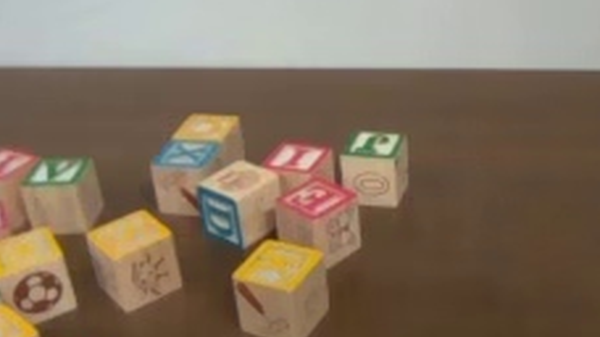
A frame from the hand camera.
Operator: Let me know whether the yellow-faced cube at (x=135, y=259) exceeds 66 mm in width.
Robot: No.
